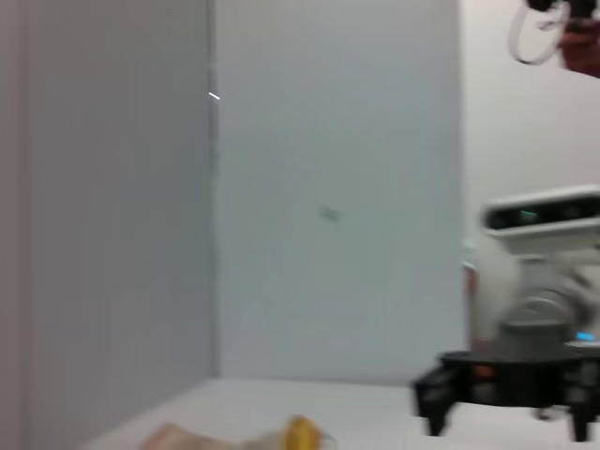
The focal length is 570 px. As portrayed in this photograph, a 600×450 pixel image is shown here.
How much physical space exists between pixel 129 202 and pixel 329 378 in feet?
1.30

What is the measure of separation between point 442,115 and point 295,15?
279mm

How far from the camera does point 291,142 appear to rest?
897mm

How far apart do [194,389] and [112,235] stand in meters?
0.29

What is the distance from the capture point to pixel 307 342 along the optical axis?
0.89m

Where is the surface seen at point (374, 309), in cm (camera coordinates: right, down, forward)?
(12.1, 12.3, 85.7)

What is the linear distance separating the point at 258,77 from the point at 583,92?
1237 mm

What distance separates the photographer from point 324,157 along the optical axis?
2.890 ft

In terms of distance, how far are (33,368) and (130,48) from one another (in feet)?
1.35

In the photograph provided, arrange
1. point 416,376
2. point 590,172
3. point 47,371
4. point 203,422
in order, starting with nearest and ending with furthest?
point 47,371, point 203,422, point 416,376, point 590,172

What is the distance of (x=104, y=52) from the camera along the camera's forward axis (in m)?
0.70

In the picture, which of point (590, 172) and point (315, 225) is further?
point (590, 172)

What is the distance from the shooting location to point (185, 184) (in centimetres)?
85.9

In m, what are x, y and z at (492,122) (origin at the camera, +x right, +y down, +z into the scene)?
(0.626, -0.332, 1.810)

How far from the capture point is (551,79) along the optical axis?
174.8cm

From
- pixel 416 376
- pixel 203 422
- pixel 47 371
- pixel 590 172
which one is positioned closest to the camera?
pixel 47 371

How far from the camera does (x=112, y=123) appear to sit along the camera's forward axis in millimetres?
710

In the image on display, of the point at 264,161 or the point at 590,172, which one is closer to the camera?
the point at 264,161

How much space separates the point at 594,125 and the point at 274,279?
128.7cm

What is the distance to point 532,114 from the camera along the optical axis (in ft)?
5.79

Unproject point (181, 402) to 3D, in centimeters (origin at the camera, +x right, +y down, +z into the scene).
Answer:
(-15.6, 24.4, 79.9)

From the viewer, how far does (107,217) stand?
2.287 feet

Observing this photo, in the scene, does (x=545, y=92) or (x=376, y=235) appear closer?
(x=376, y=235)
